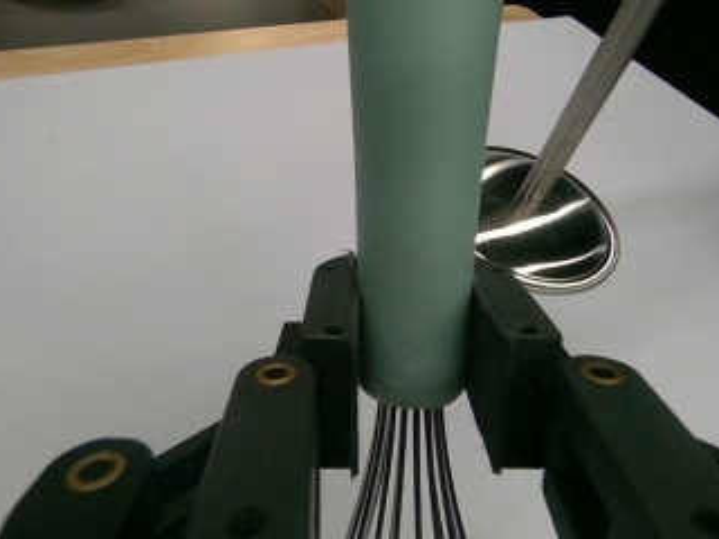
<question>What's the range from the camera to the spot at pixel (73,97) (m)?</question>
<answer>0.357m</answer>
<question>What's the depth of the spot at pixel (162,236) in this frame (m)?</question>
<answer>0.294m</answer>
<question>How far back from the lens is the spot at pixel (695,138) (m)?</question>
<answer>0.475m</answer>
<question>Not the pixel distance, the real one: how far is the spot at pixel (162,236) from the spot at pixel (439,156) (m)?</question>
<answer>0.253m</answer>
